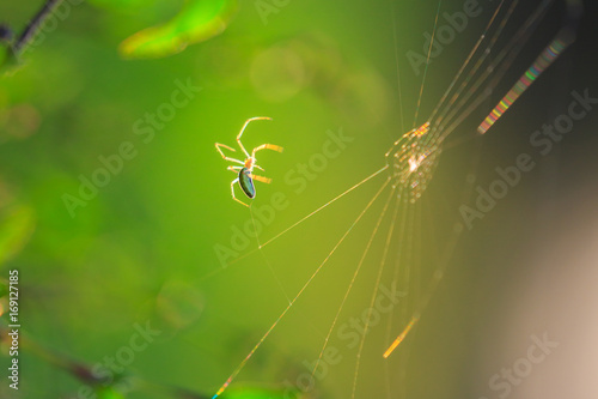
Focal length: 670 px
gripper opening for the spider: 0.010 metres
